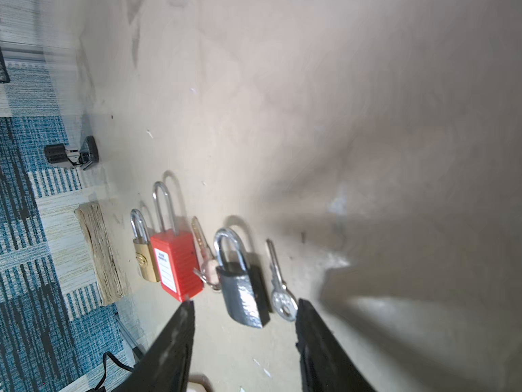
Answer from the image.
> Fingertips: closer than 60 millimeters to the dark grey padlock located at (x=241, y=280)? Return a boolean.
true
